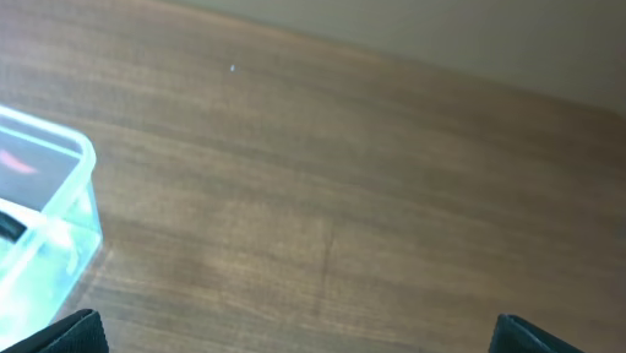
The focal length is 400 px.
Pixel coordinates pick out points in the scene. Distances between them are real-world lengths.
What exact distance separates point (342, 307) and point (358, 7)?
37.6cm

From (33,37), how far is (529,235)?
557 millimetres

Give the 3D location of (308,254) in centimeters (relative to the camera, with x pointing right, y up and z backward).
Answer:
(-0.4, -6.5, -32.9)

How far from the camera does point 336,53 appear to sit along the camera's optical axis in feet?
1.74

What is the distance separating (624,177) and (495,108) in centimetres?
17.4

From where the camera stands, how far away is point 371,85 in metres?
0.50

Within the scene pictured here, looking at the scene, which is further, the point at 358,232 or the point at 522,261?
the point at 522,261

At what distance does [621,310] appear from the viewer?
37.0 centimetres

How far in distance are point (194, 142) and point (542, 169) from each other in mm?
396

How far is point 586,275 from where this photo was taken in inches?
15.22

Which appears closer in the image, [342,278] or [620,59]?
[342,278]

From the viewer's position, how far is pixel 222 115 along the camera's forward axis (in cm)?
40.8

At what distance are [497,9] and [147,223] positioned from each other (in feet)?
1.55

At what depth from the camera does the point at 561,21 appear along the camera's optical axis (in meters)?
0.50

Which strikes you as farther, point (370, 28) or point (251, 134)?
point (370, 28)

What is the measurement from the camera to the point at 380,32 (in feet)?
1.75

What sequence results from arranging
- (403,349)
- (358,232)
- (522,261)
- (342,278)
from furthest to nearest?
(522,261) → (358,232) → (342,278) → (403,349)

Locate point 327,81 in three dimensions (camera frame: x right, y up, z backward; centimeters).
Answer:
(1.7, 11.5, -48.6)

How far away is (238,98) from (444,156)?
9.29 inches

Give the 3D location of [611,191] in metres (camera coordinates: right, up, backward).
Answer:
(0.354, -0.019, -0.481)

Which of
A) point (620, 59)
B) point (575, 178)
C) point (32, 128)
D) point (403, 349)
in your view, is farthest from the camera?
point (620, 59)

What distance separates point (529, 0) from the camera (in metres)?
0.49

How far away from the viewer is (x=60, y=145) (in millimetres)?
230
